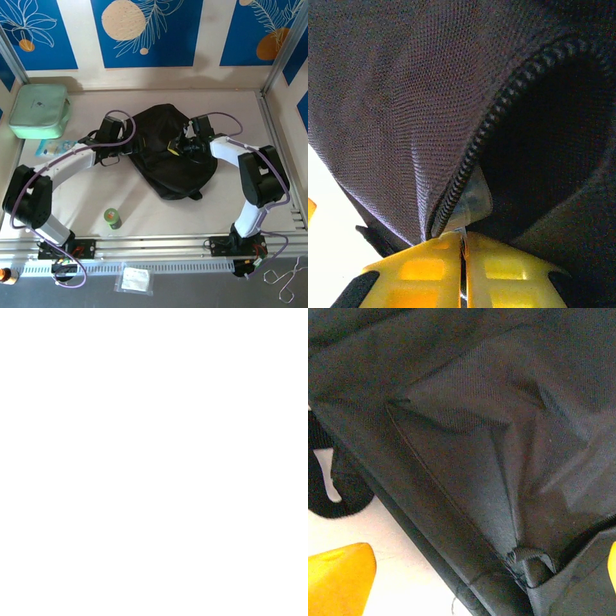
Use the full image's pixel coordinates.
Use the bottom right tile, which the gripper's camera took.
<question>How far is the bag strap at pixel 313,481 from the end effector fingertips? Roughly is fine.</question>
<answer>12 cm.</answer>
